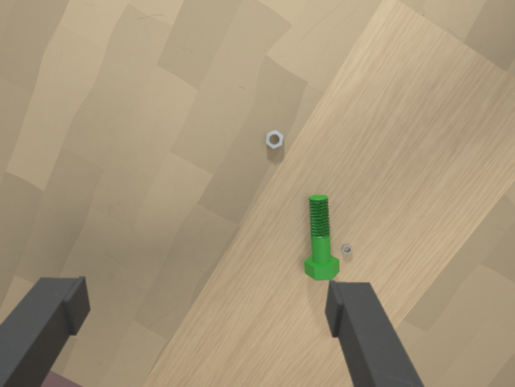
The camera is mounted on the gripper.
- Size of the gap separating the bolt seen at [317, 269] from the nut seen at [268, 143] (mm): 58mm
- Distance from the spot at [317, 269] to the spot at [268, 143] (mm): 134mm
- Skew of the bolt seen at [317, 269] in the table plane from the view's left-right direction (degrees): 85°
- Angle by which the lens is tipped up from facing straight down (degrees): 13°
